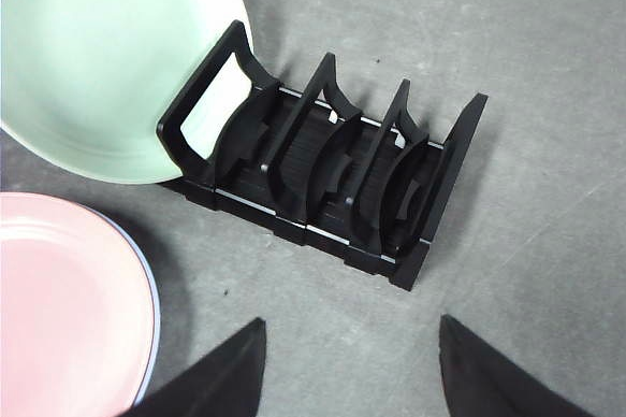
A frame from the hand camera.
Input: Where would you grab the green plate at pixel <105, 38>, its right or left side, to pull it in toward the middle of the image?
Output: right
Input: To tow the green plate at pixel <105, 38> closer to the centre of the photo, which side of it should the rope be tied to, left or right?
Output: right
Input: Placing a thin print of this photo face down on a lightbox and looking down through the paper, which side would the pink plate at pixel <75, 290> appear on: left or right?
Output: right
